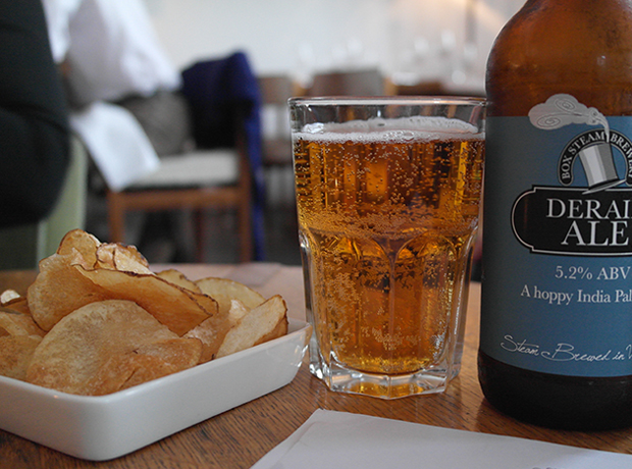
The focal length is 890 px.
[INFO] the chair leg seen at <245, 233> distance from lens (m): 3.21
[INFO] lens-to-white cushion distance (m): 3.10
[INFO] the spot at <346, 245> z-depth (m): 1.51
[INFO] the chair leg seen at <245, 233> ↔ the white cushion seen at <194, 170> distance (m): 0.30
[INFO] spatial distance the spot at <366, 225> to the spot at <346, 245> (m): 0.05
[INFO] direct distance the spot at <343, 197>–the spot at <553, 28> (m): 0.44
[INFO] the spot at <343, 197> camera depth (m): 1.49
